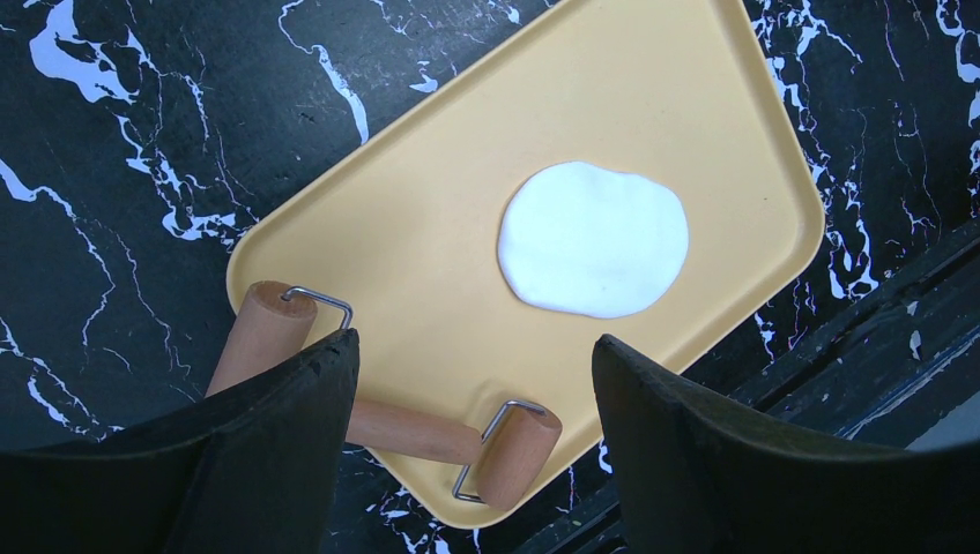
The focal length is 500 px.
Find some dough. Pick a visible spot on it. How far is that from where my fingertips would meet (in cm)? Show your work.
Where the fingertips would meet: pixel (472, 341), depth ~ 14.9 cm
Dough: pixel (593, 230), depth ~ 28.2 cm
Ahead = object depth - fingertip depth = 28.2 - 14.9 = 13.3 cm
Right of the fingertips ~ 6.6 cm
Down from the fingertips ~ -4.7 cm
Total distance = sqrt(ahead**2 + right**2 + down**2) = sqrt(13.3**2 + 6.6**2 + (-4.7)**2) = 15.6 cm
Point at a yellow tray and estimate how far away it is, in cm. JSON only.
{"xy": [624, 87], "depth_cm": 27.2}
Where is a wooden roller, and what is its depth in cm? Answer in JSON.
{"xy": [390, 427], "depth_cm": 24.9}
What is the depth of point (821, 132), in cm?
31.6
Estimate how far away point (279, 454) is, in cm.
9.2
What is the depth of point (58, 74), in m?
0.21
